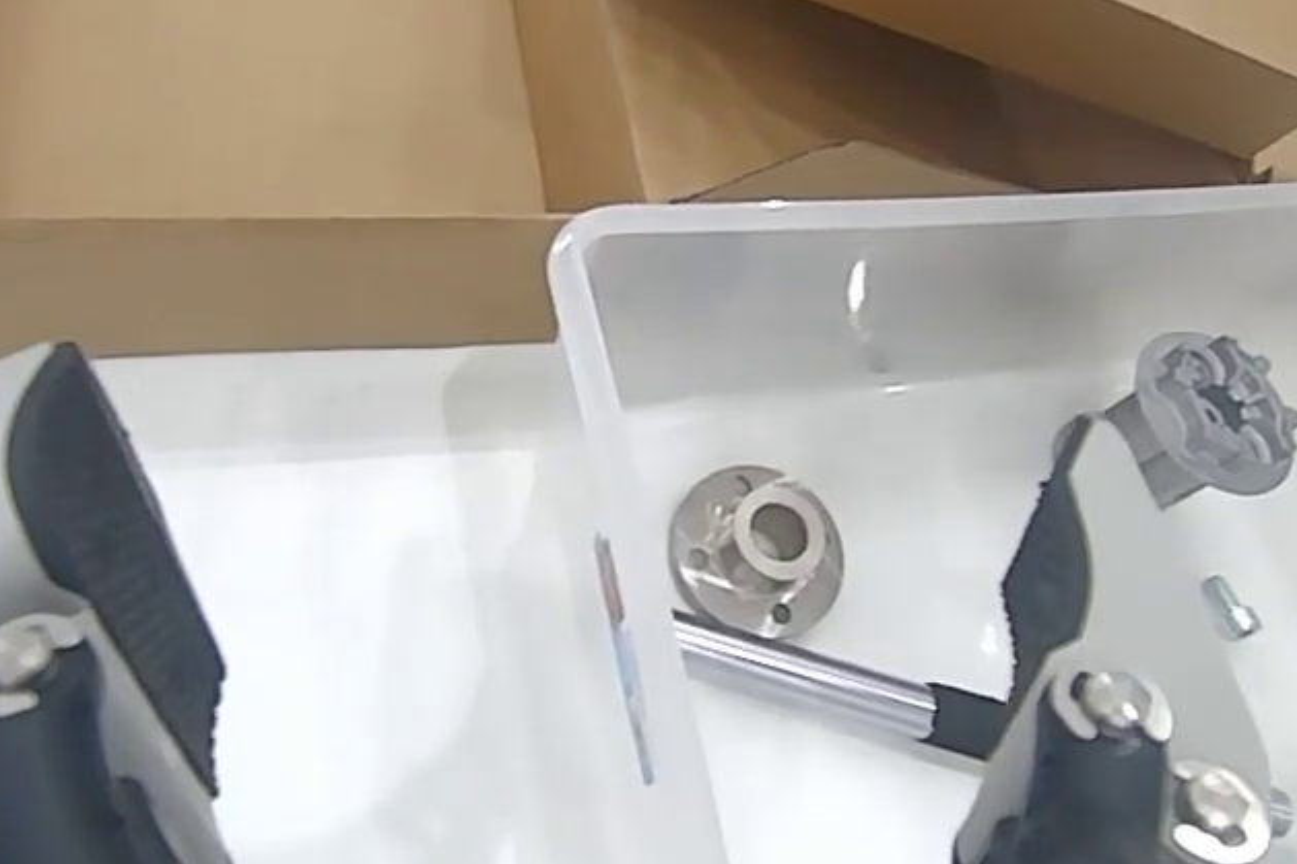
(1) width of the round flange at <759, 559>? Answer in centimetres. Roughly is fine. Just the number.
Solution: 6
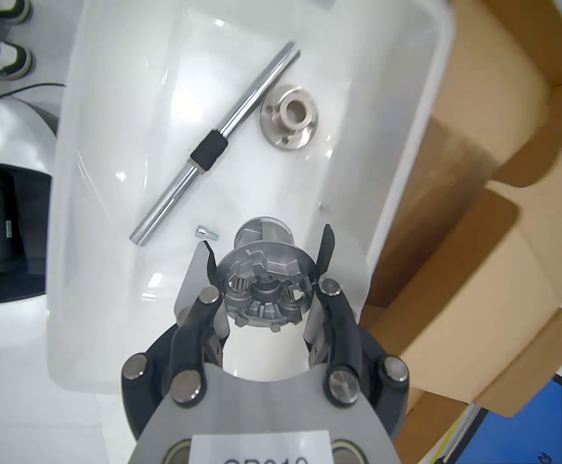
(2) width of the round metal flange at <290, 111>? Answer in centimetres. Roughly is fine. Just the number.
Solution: 6
